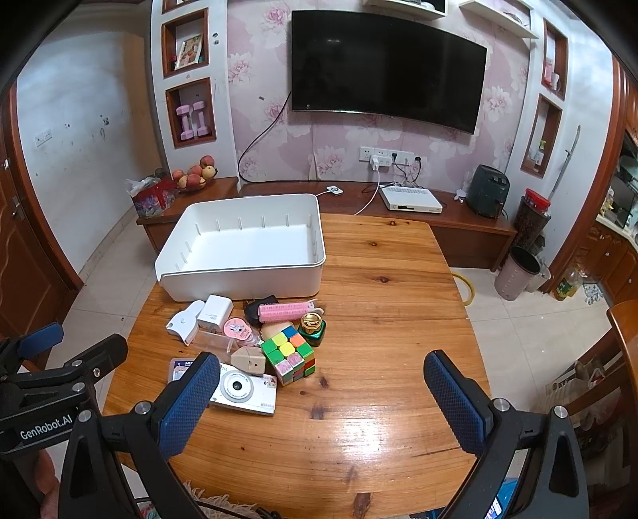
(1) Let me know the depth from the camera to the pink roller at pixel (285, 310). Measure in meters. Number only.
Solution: 0.378
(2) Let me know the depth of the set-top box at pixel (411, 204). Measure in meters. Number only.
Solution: 1.194
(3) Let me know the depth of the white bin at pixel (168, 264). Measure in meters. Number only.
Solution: 0.418
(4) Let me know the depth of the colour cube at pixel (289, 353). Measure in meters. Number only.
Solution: 0.308
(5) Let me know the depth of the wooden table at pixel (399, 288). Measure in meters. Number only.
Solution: 0.467
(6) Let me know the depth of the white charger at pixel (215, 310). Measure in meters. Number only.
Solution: 0.384
